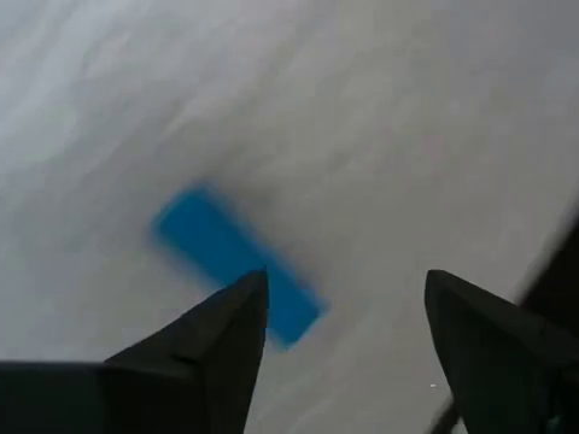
Input: What is the depth value of pixel x=373, y=24? Reply in plain English.
Output: I'd estimate 6.6 inches.
Input: Does pixel x=341, y=103 appear deeper in the image than pixel x=151, y=29? (yes/no)
Output: Yes.
Input: Guess how far pixel x=15, y=344 is from the lens. Reply in plain English.
Output: Its depth is about 5.5 inches.
Input: How far away does pixel x=1, y=127 sit from the point where this was shot? Reply in plain English.
Output: 4.9 inches or so.
Input: Does pixel x=335, y=84 sit beyond the 10 inches mark from the camera? (yes/no)
Output: No.
Input: Please report the distance between the lens and pixel x=15, y=236. Reply in plain English.
Output: Pixel x=15, y=236 sits about 5.2 inches away.
Input: Calculate the distance from pixel x=373, y=24 to pixel x=1, y=127. Reply in plain English.
Output: Looks like 5.7 inches.
